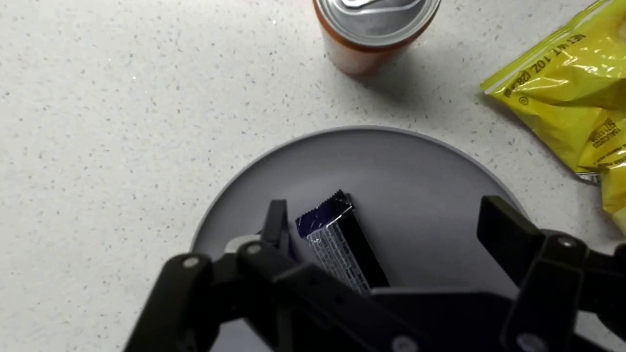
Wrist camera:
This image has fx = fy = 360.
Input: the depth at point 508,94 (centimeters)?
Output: around 22.9 cm
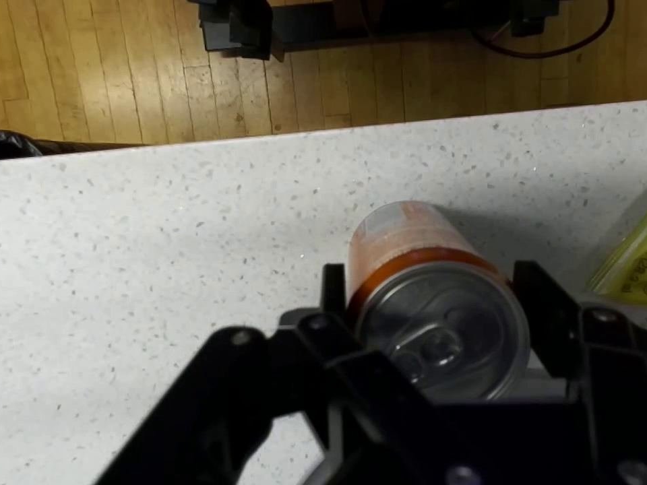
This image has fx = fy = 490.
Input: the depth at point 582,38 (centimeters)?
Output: around 107.5 cm
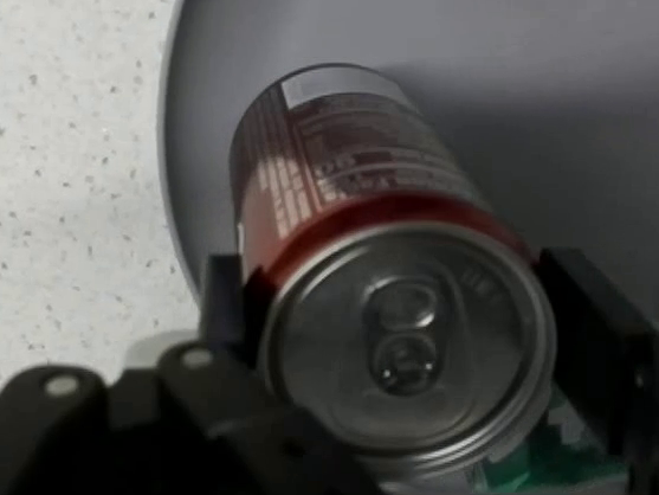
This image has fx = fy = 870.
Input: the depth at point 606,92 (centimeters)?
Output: around 26.9 cm
